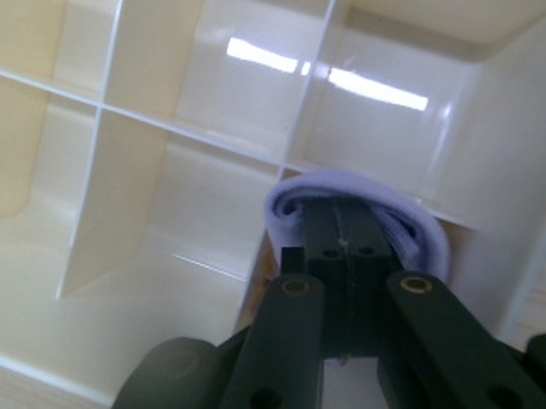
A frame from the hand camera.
For pixel (43, 391) and pixel (46, 322), which is farther from the camera? Use a full sentence.
Between pixel (43, 391) and pixel (46, 322), the more distant from the lens is pixel (43, 391).

In three-dimensional space, how far apart are pixel (284, 120) and pixel (94, 270)? Use a full sentence.
The real-world distance between pixel (284, 120) and pixel (94, 270) is approximately 0.091 m.

Depth of pixel (284, 120) from the viewer? Use a full sentence.
The distance between the lens and pixel (284, 120) is 0.150 m.

Give me the depth of pixel (418, 193). Use a full sentence.
In camera coordinates, pixel (418, 193) has a depth of 0.145 m.

